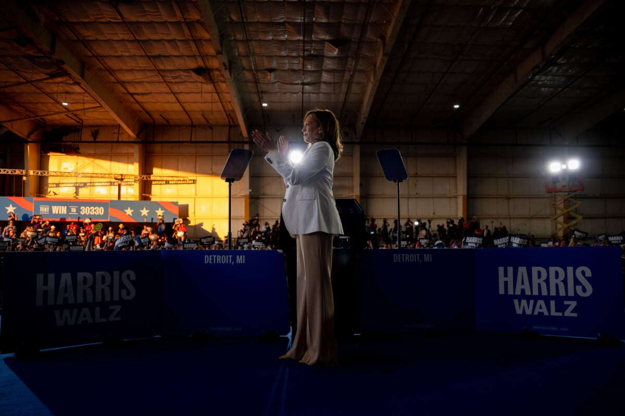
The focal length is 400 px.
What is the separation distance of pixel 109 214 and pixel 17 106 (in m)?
6.65

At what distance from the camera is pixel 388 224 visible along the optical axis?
20094mm

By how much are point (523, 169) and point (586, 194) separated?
343 cm

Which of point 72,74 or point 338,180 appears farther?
point 338,180

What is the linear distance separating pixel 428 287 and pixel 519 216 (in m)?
19.3

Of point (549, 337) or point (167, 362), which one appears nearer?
point (167, 362)

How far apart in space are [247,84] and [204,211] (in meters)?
6.91

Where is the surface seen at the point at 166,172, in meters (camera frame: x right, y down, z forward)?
(-7.38, -1.81, 20.14)

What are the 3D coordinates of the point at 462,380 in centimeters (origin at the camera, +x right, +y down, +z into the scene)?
(91, 105, 241)

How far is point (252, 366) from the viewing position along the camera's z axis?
2.76m

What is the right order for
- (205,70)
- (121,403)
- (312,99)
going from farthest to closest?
(312,99)
(205,70)
(121,403)

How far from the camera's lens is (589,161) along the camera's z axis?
21.0 meters

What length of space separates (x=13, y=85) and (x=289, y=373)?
18.9m

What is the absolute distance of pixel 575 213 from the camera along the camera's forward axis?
2027cm

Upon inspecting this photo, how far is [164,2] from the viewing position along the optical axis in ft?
36.9

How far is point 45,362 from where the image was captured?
296 centimetres

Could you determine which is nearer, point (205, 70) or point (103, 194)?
point (205, 70)

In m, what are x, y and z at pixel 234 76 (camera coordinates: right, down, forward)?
(-2.93, -4.92, 14.87)

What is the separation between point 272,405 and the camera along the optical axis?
6.62 ft

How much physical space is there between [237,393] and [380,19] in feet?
40.4

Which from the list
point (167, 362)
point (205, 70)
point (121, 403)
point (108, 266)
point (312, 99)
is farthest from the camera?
point (312, 99)

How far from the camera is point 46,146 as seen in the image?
1980 cm

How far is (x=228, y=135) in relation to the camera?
2053cm
